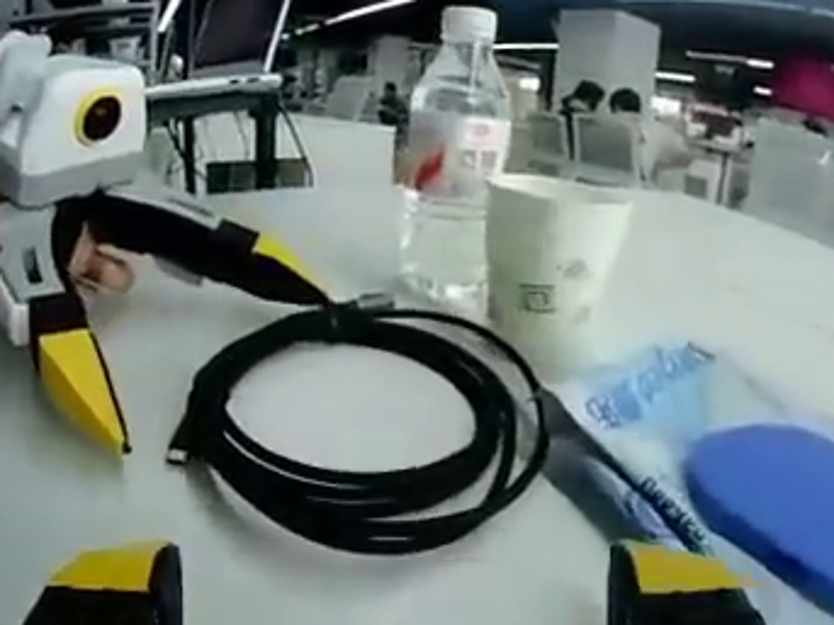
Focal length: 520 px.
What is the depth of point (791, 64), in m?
2.106
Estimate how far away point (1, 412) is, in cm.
17.8
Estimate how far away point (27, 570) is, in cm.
11.3
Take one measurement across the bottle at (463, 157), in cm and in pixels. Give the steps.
True span ≈ 5.9 cm
Opposite edges: (405, 149), (504, 164)
Span in the image = sqrt((504 - 405)^2 + (164 - 149)^2) = 100 px
